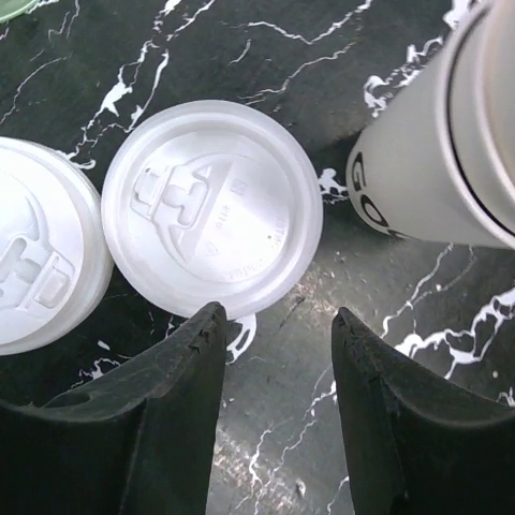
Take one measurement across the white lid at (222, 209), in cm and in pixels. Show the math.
Real size ≈ 9.3 cm
Edge pixels: (102, 209), (321, 209)
Size in the image = 321 − 102 = 219 px
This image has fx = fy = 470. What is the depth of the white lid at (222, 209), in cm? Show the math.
Depth = focal length × real size / size in the image = 470 × 9.3 / 219 = 20.0 cm
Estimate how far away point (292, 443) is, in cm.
23.4
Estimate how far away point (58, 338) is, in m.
0.204
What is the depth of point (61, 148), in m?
0.210
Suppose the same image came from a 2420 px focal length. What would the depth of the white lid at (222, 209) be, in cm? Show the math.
Depth = focal length × real size / size in the image = 2420 × 9.3 / 219 = 102.8 cm
